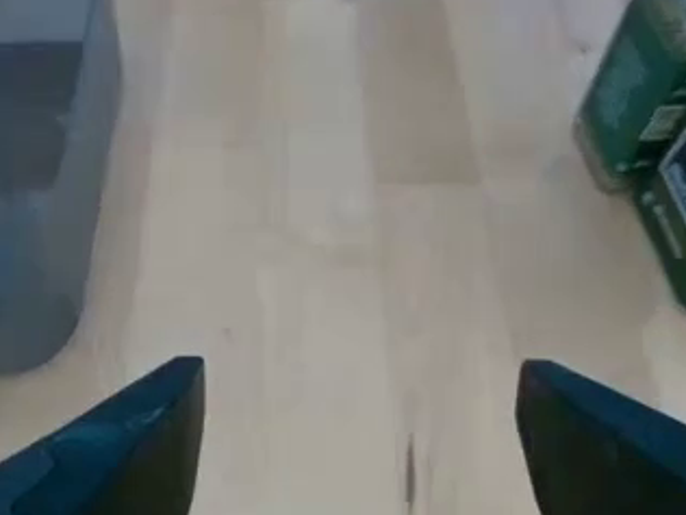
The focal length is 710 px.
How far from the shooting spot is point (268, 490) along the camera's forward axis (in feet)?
0.750

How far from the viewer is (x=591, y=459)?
8.4 cm

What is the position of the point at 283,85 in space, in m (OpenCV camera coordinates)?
(-0.029, -0.082, 0.338)

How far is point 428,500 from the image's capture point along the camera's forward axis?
230mm

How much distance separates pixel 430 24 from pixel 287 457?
239mm

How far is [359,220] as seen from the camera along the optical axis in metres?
0.294

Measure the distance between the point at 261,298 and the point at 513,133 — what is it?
0.143 m

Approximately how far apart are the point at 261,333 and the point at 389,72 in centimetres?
15.5

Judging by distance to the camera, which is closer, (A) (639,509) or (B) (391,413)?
(A) (639,509)

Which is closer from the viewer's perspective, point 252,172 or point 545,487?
point 545,487

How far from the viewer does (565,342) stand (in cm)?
26.7

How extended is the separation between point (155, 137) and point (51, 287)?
11.3cm

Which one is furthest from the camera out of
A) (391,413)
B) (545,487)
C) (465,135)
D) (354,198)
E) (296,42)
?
(296,42)

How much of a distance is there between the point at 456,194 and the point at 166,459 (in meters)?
0.242

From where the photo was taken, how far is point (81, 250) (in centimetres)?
25.6

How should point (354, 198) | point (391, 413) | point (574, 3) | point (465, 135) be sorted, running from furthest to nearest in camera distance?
point (574, 3) > point (465, 135) > point (354, 198) > point (391, 413)

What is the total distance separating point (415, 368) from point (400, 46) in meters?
0.177

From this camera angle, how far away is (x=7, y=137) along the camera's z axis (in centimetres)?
30.6

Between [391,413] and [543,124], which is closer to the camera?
[391,413]

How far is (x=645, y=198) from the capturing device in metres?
0.291

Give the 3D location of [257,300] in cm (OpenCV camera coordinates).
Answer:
(-3.3, 1.7, 26.9)

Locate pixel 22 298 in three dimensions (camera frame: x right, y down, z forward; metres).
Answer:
(-0.099, 0.013, 0.209)

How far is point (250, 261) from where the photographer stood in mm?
279
